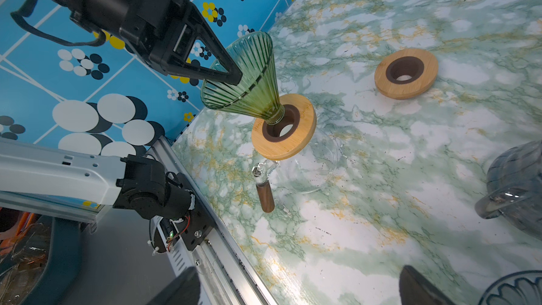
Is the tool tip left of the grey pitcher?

Yes.

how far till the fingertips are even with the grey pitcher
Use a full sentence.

The along-axis distance from the fingertips to the grey pitcher works out to 10.4 cm.

